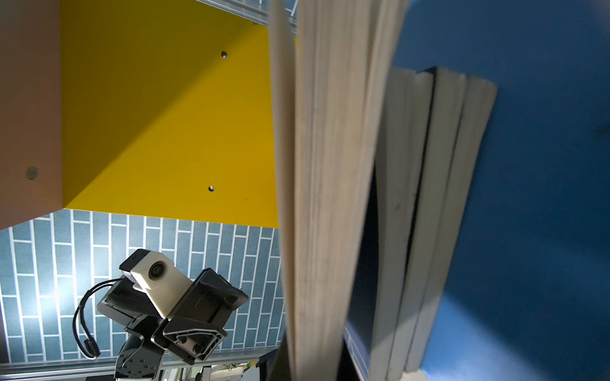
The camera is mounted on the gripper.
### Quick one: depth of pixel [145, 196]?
about 22.2 cm

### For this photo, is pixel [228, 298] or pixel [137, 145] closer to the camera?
pixel [137, 145]

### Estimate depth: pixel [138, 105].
about 20.6 cm

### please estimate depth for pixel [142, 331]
about 29.8 cm

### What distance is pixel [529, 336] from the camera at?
about 7.1 cm

